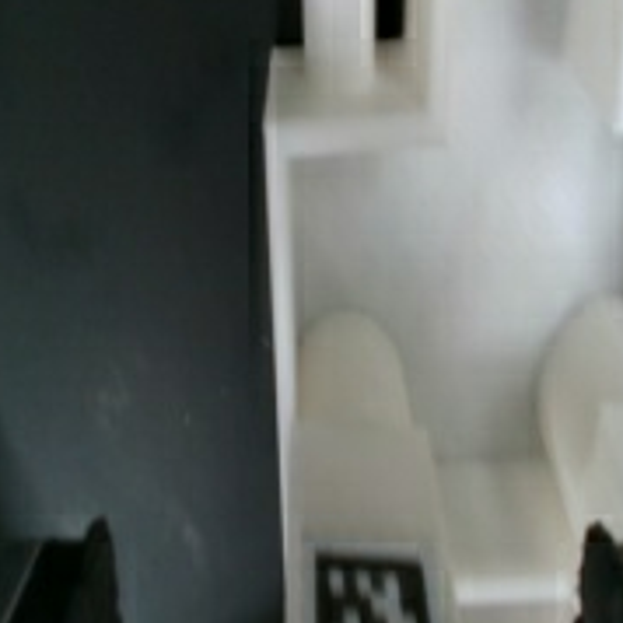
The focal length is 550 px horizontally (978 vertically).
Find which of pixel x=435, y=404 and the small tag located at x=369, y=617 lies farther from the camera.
pixel x=435, y=404
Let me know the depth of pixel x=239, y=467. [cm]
16.3 centimeters
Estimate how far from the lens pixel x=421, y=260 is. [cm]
14.1 centimeters
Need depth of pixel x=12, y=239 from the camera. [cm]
14.2 centimeters
